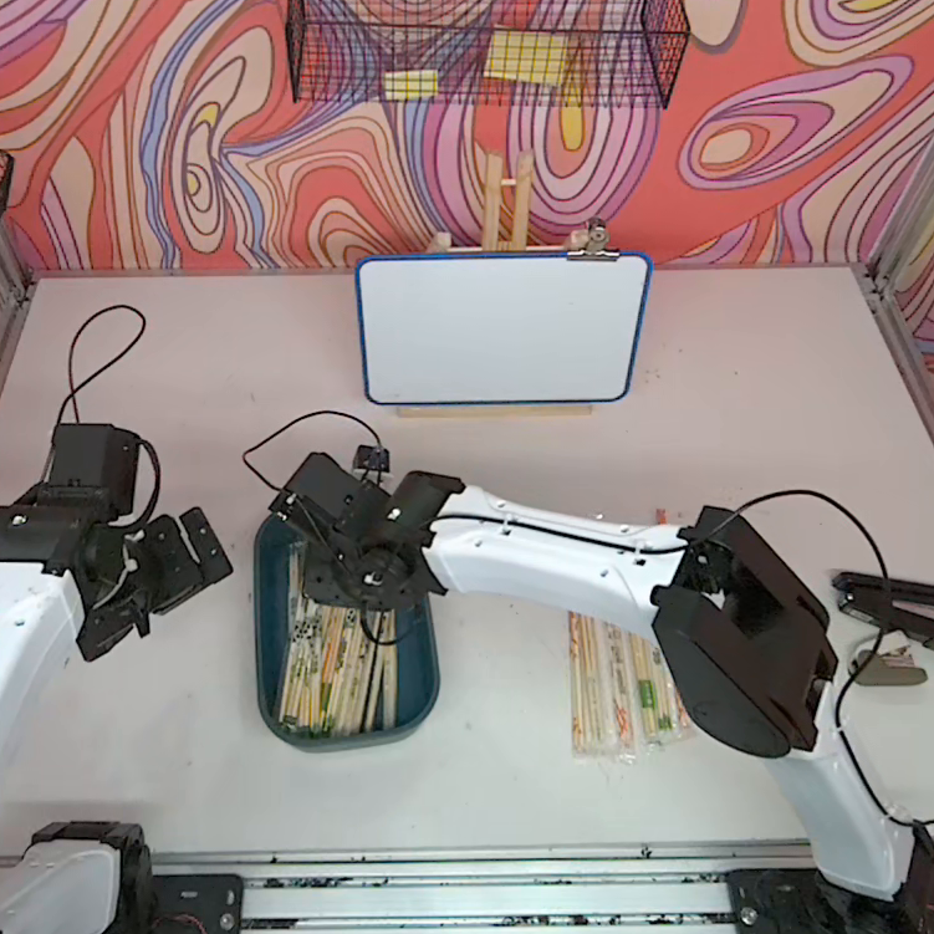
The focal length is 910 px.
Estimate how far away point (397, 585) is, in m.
0.655
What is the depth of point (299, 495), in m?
0.707
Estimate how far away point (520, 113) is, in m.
1.094
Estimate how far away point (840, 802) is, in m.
0.582
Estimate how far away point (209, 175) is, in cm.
115.3
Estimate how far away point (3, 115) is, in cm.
107.3
